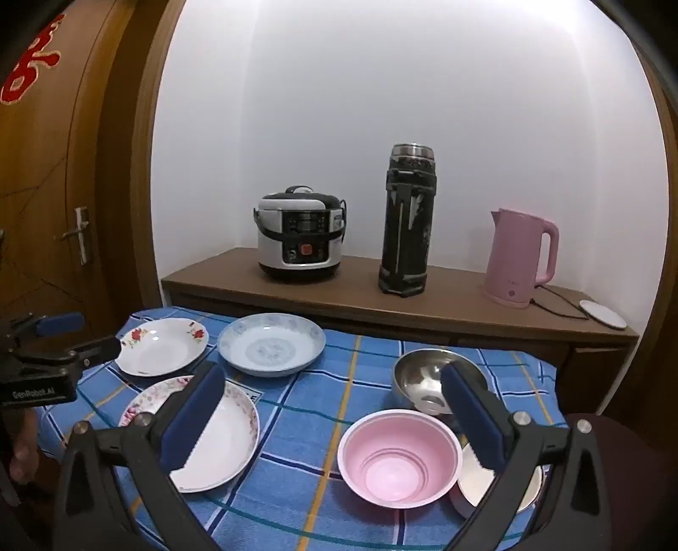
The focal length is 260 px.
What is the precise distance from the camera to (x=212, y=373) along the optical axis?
96mm

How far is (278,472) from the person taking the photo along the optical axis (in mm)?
216

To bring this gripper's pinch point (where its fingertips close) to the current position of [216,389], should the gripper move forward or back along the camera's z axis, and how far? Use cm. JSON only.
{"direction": "back", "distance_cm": 3.1}

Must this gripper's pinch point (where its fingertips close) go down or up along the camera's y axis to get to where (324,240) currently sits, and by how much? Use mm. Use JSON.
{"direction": "up", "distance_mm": 149}

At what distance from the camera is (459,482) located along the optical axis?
17.4 centimetres

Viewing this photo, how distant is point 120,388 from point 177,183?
54.5cm

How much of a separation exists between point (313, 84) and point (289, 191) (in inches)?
19.53

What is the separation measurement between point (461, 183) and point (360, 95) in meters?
0.440

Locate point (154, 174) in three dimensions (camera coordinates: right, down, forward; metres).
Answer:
(-0.438, -0.287, 0.487)

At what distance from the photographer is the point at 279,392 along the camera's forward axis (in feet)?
1.089

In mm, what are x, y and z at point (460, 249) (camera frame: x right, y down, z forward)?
(435, -138, 787)

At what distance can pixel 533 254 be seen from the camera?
0.479 metres

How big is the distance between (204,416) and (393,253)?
0.500m

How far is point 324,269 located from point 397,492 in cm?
48.6

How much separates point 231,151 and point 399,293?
0.749 meters

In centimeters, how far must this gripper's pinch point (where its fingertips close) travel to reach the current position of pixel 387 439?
18.0

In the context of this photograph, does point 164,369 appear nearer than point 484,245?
Yes

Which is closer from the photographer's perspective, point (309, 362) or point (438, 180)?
point (309, 362)

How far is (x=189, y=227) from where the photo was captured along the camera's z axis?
66.9 centimetres

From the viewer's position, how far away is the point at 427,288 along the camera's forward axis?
618 millimetres

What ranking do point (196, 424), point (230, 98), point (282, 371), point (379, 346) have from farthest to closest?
point (230, 98)
point (379, 346)
point (282, 371)
point (196, 424)

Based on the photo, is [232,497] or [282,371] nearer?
[232,497]

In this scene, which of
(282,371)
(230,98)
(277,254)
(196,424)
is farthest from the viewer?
(230,98)

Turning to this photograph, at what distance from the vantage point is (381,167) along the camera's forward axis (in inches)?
29.72

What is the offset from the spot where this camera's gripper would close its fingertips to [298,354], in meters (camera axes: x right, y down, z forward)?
(-0.056, 0.069, 0.287)

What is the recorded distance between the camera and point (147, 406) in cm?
24.6

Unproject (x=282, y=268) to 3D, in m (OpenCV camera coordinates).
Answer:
(-0.109, -0.050, 0.576)
